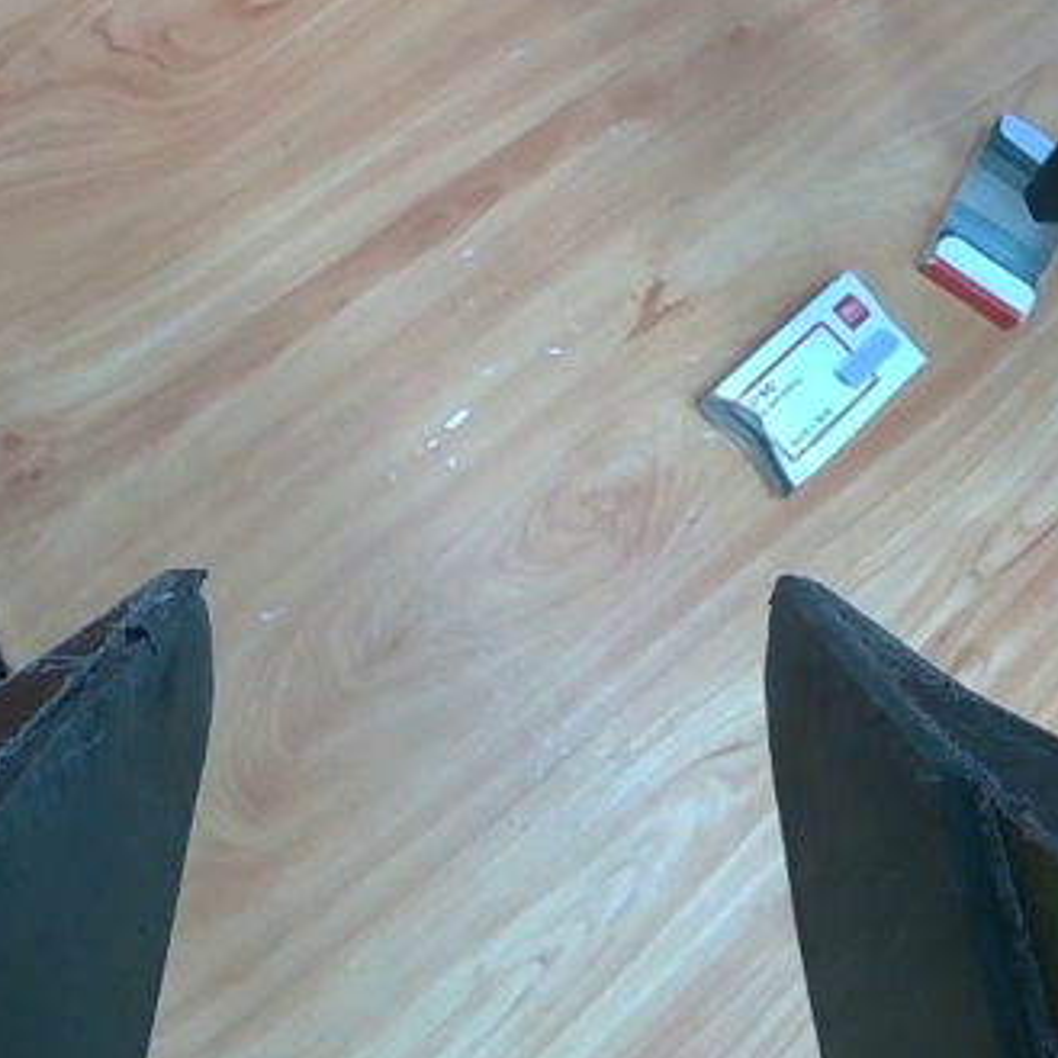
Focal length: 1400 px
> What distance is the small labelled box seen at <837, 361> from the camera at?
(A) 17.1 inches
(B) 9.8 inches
A
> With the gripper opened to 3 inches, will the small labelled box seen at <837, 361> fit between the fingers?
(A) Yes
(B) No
A
